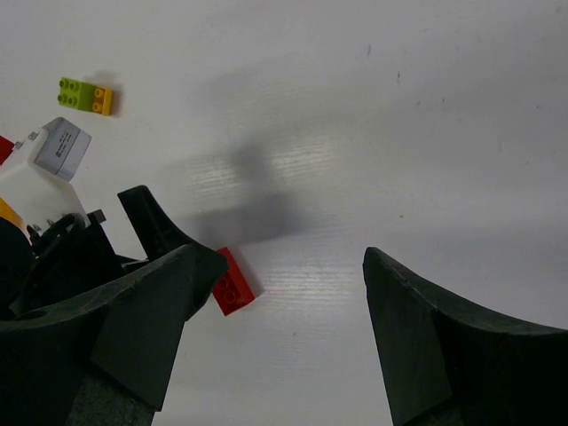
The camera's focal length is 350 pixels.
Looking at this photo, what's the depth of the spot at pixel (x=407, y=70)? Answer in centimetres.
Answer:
~30.0 centimetres.
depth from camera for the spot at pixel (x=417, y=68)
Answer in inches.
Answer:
~11.7 inches.
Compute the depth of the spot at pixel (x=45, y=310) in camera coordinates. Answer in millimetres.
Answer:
~81 millimetres.
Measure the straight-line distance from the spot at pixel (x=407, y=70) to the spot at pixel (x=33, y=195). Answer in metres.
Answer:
~0.298 metres.
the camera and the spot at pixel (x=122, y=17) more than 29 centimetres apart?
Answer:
Yes.
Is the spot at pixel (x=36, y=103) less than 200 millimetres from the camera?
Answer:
No.
